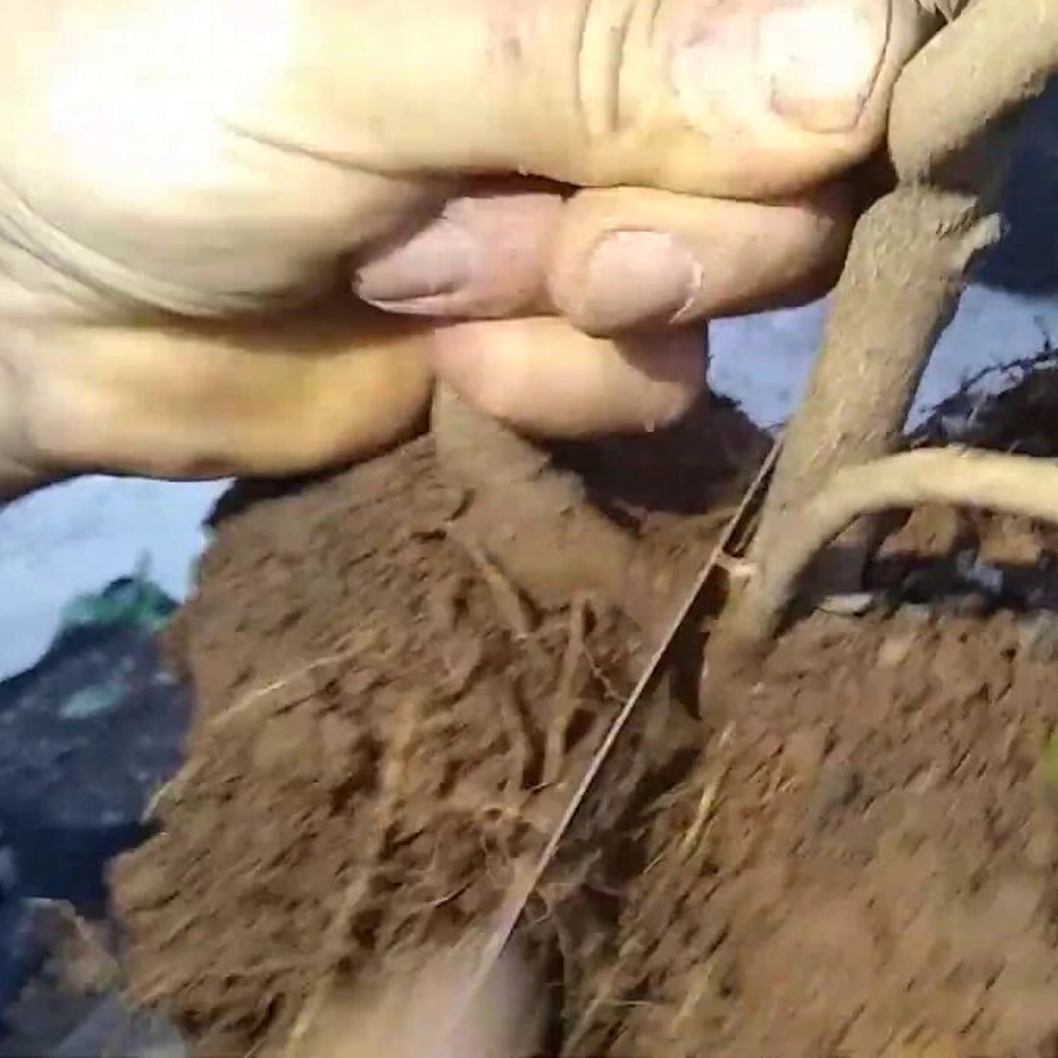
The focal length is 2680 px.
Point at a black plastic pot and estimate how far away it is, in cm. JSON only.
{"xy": [77, 756], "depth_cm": 50.0}
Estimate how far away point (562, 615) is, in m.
0.36
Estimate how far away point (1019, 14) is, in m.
0.29
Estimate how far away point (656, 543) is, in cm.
37.3
